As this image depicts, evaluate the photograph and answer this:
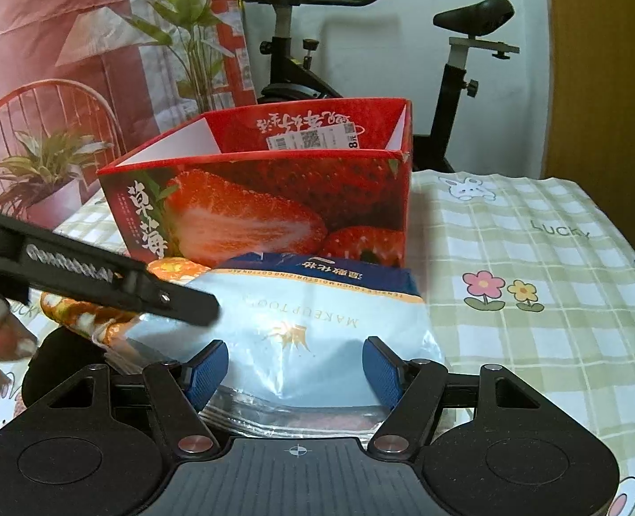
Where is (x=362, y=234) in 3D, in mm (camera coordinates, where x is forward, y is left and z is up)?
(252, -34, 18)

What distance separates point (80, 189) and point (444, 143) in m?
1.01

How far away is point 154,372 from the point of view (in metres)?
0.08

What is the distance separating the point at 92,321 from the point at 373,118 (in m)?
0.39

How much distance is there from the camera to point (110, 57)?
57.0cm

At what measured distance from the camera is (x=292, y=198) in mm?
249

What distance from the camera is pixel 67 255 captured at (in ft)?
0.31

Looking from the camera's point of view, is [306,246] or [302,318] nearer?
[302,318]

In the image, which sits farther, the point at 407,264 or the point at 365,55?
the point at 365,55

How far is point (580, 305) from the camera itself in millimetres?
238

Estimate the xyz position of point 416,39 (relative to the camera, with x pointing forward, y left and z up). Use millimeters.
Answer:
(1011, -383, 813)

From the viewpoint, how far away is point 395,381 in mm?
98

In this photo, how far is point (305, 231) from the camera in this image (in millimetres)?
265

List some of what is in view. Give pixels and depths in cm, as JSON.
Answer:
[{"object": "exercise bike", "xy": [450, 98], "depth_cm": 84.2}, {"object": "red strawberry box", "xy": [265, 206], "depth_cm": 26.1}, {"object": "checked tablecloth", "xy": [533, 313], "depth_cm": 24.3}]

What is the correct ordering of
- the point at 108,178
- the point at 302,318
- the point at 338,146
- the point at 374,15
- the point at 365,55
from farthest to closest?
the point at 365,55 → the point at 374,15 → the point at 338,146 → the point at 108,178 → the point at 302,318

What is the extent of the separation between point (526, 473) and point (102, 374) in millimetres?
101

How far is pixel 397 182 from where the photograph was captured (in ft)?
0.72

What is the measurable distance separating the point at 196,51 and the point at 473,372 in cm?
99.6
